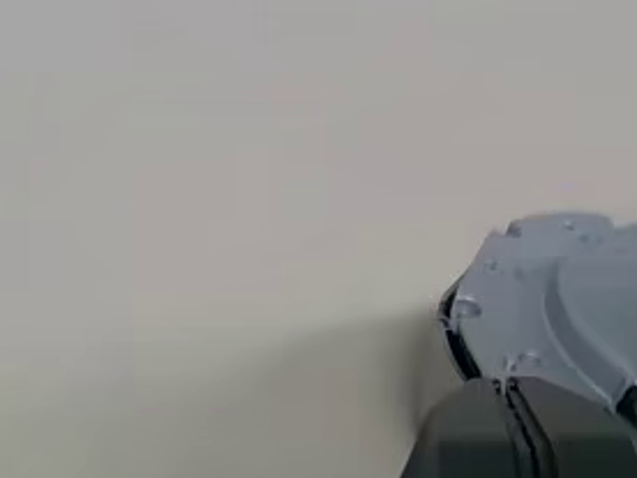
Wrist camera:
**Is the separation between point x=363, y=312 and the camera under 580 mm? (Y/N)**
Y

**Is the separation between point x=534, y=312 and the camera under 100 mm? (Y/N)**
N

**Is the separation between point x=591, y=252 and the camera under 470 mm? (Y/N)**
Y

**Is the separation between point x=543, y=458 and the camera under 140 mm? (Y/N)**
Y

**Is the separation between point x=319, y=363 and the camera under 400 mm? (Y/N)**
Y

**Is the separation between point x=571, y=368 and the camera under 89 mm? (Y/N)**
N

